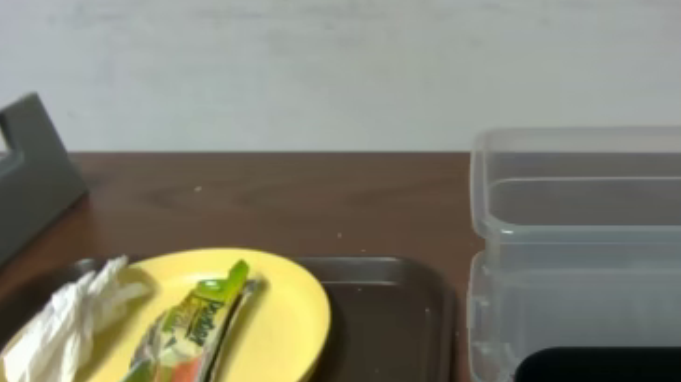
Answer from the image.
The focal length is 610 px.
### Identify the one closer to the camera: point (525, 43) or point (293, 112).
point (525, 43)

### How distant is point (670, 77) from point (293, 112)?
36.8 centimeters

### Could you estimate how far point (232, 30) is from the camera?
61.9 centimeters

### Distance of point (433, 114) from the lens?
60.6 centimeters

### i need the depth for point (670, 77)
53.2 centimeters

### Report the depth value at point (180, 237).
51.5 centimeters

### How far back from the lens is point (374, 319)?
38.3 centimeters

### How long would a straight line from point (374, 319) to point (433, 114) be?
28.2 centimeters

